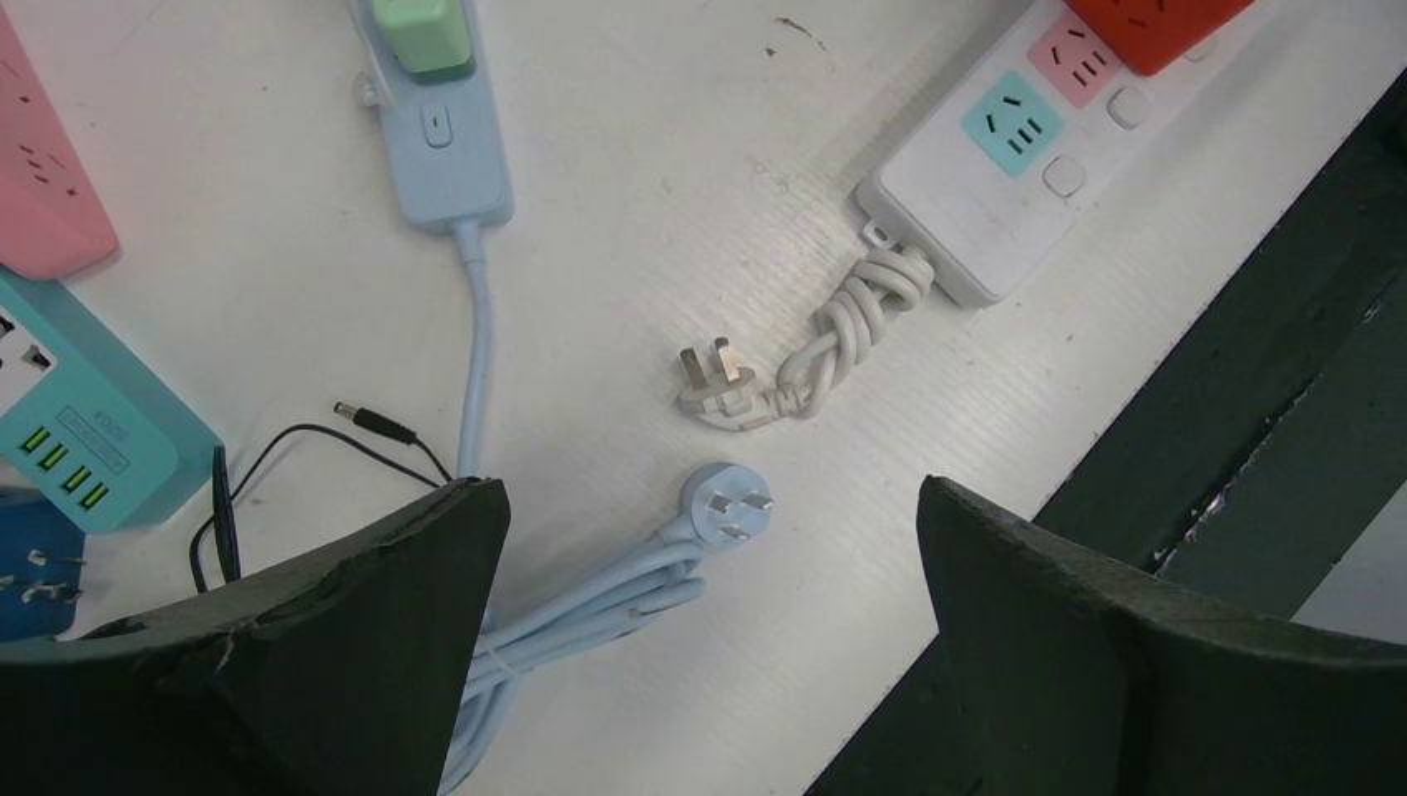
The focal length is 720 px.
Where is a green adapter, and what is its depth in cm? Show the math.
Pixel: (442, 65)
Opposite edges: (387, 41), (472, 41)
Span in the image = 472 − 387 = 85 px
True span ≈ 3.1 cm
Depth = focal length × true span / span in the image = 720 × 3.1 / 85 = 26.3 cm
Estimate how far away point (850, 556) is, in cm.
32.4
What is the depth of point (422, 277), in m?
0.31
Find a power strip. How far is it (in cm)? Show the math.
Pixel: (1047, 120)
Opposite edges: (997, 44), (1126, 167)
Span in the image = √((1126 − 997)² + (167 − 44)²) = 178 px
True span ≈ 7.4 cm
Depth = focal length × true span / span in the image = 720 × 7.4 / 178 = 29.9 cm
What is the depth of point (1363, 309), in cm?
33.9
